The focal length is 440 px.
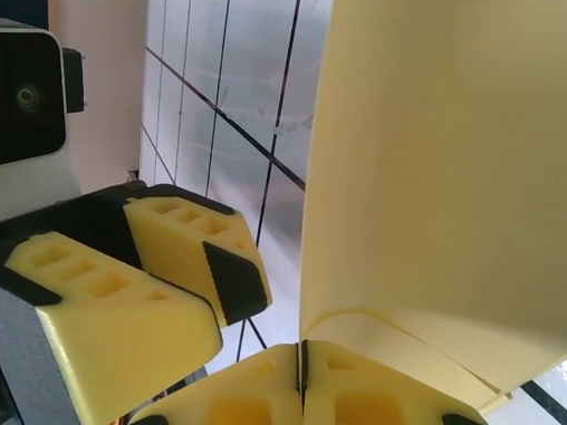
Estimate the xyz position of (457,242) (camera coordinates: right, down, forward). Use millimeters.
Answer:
(49, 8, 122)

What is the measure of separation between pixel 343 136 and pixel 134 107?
59.1cm

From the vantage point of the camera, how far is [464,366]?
12.2 cm

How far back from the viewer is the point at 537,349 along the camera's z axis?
10.2 centimetres

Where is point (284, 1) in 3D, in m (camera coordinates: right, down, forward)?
(0.000, -0.103, 0.212)

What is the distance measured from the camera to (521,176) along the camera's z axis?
0.343 ft

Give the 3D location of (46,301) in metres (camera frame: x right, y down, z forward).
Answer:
(-0.056, 0.021, 0.104)

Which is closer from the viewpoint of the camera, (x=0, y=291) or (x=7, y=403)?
(x=0, y=291)

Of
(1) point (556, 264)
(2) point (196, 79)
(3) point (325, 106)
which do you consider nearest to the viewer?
(1) point (556, 264)

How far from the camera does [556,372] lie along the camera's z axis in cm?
9.8

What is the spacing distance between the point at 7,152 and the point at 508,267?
153 mm

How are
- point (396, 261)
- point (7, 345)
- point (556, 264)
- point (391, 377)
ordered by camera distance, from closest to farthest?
1. point (391, 377)
2. point (556, 264)
3. point (7, 345)
4. point (396, 261)

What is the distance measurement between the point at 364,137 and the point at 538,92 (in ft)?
0.209

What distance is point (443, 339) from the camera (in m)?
0.127

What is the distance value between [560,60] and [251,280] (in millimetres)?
97

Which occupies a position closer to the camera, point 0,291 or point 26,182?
point 0,291

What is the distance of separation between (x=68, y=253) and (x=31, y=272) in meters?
0.011

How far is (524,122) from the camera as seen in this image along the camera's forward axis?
0.103 metres

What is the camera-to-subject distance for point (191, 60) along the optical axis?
0.366 meters

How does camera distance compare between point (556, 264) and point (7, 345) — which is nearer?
point (556, 264)

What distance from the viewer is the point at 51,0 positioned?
0.582 m

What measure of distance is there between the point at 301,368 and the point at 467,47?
0.307 ft

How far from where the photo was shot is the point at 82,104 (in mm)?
171
